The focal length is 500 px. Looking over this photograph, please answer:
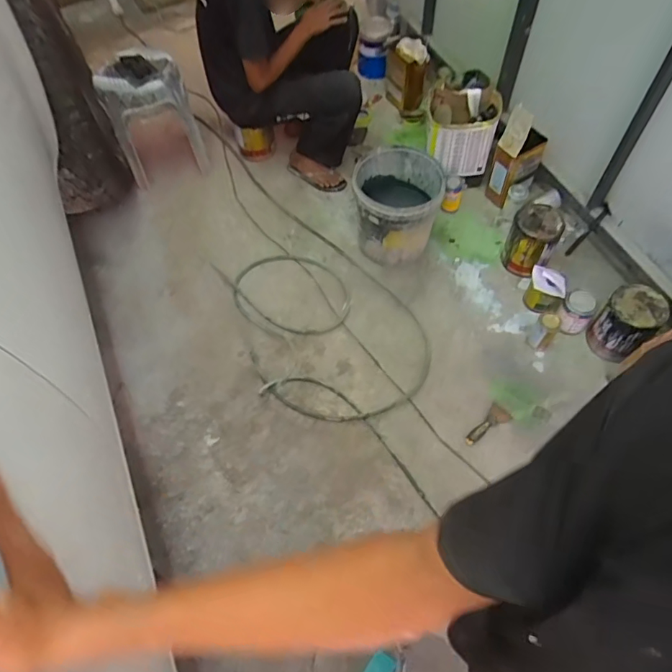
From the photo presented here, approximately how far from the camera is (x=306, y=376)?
5.418 feet

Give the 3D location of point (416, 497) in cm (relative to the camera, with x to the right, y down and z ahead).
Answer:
(24.0, 48.2, 149.6)

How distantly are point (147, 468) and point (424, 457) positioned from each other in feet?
2.85

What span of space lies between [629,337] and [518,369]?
347 millimetres

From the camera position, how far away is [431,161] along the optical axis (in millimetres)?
1788

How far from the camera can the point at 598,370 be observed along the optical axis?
1685 mm

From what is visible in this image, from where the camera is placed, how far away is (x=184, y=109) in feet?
6.66

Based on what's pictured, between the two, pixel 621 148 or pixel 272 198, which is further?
pixel 272 198

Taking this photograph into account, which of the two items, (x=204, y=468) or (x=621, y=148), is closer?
(x=204, y=468)

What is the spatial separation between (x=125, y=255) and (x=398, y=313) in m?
1.17

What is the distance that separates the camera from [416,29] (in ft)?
7.97

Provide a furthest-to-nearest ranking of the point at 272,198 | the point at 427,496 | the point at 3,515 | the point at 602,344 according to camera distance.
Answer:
the point at 272,198, the point at 602,344, the point at 427,496, the point at 3,515

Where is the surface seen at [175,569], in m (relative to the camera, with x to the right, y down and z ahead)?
(-0.455, 0.663, 1.423)

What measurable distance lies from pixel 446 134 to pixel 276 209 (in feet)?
2.46

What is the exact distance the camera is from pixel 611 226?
1850 millimetres

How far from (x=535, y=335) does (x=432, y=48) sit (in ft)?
5.17

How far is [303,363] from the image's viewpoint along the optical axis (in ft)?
5.43

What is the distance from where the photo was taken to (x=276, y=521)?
148.5 centimetres

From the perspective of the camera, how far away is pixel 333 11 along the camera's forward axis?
1753 mm

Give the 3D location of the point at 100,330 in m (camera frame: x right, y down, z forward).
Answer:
(-0.812, -0.019, 1.726)

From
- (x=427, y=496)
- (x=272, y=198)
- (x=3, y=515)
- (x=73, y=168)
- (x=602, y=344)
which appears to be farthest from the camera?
(x=272, y=198)

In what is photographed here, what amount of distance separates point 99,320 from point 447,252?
1.38 metres

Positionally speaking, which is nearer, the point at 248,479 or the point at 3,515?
the point at 3,515
